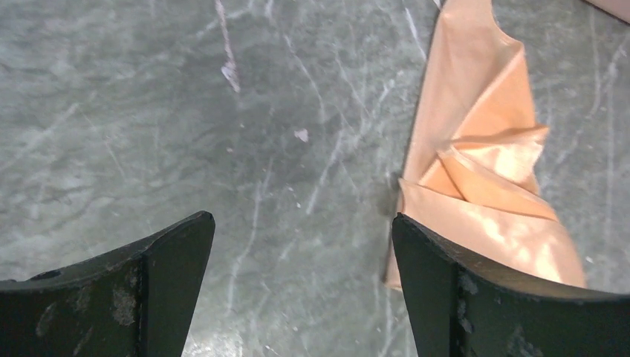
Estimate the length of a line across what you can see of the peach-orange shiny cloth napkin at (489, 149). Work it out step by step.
Actual span ≈ 14.9 cm
Edge pixels: (403, 171), (545, 136)
Apparent span = √((545 − 403)² + (171 − 136)²) = 146 px
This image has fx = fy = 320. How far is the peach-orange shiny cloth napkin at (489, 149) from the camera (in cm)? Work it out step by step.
Depth = focal length × actual span / apparent span = 320 × 14.9 / 146 = 32.7 cm
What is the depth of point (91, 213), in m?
0.24
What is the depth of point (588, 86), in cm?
38.3
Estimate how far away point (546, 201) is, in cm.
35.6
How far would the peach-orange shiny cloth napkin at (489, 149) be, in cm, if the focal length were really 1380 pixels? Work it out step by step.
Depth = focal length × actual span / apparent span = 1380 × 14.9 / 146 = 140.8 cm
